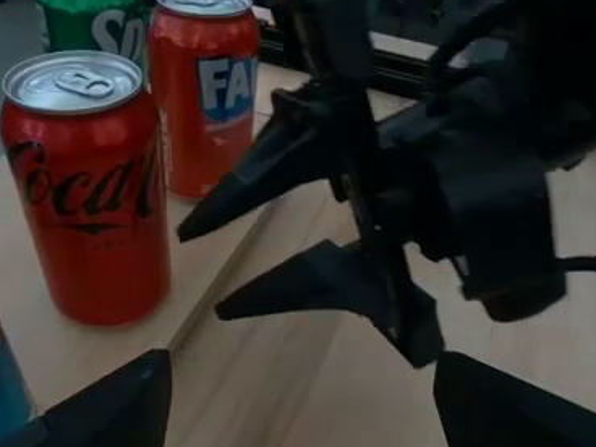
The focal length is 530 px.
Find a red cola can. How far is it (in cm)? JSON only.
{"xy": [80, 109], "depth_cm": 19.4}
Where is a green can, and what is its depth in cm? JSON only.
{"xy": [93, 20], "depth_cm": 31.1}
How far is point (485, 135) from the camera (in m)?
0.207
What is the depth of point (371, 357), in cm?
33.4
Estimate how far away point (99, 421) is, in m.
0.072
